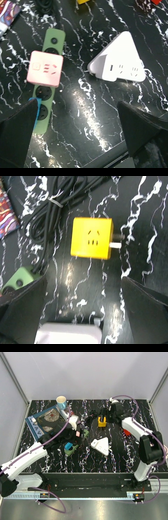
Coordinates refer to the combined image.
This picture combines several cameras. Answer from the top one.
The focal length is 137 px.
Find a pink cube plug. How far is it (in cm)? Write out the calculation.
Pixel: (45, 68)
Endpoints: (28, 66), (60, 71)
Size in pixels = sqrt((60 - 28)**2 + (71 - 66)**2) = 32 px
Real size ~ 5.9 cm
Depth = focal length * real size / size in pixels = 137 * 5.9 / 32 = 25.3 cm
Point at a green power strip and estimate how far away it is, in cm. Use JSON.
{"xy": [44, 96], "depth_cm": 31.0}
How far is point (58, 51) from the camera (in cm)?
32.4
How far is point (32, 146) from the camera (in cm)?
32.6
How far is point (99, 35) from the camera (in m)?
0.38
